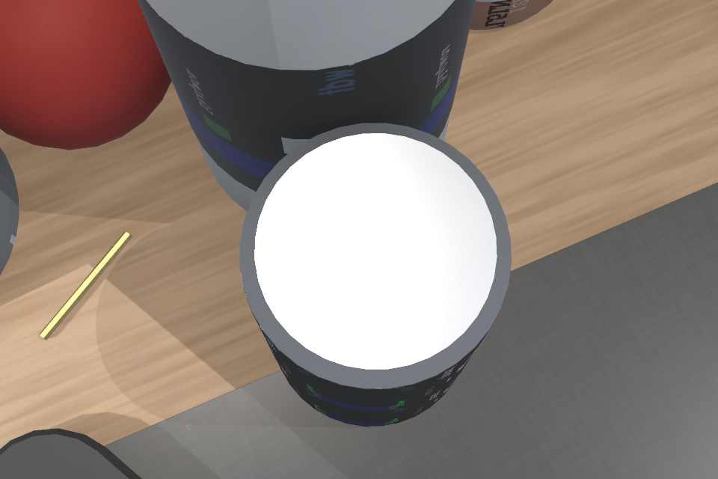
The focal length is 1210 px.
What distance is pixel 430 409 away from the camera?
402 millimetres

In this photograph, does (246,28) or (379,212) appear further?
(379,212)

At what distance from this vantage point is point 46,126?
37.6 cm

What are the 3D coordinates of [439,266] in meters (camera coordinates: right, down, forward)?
(0.019, 0.006, 0.288)

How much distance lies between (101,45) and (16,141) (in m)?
0.08

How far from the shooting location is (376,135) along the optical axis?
295 millimetres

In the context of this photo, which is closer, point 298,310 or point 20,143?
point 298,310

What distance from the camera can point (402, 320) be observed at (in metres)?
0.28

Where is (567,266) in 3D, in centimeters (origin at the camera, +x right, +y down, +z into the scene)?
(7.1, 0.9, 41.4)

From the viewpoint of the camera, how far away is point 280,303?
0.29 meters

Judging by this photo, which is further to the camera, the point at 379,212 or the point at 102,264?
the point at 102,264

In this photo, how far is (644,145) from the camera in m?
0.42

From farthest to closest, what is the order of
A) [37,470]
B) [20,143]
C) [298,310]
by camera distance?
1. [20,143]
2. [37,470]
3. [298,310]

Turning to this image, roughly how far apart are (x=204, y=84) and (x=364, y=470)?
15.9cm

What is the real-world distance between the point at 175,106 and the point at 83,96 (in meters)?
0.06

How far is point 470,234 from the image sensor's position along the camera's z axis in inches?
11.41

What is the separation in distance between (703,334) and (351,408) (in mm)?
138

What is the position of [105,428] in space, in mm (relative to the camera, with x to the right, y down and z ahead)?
(-84, 62, 400)

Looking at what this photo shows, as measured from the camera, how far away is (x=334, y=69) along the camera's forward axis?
266mm

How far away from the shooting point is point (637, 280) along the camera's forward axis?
1.353ft

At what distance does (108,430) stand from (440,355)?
15.9 cm

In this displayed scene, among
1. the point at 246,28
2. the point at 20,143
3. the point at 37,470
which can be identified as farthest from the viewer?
the point at 20,143

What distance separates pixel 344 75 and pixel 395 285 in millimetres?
52
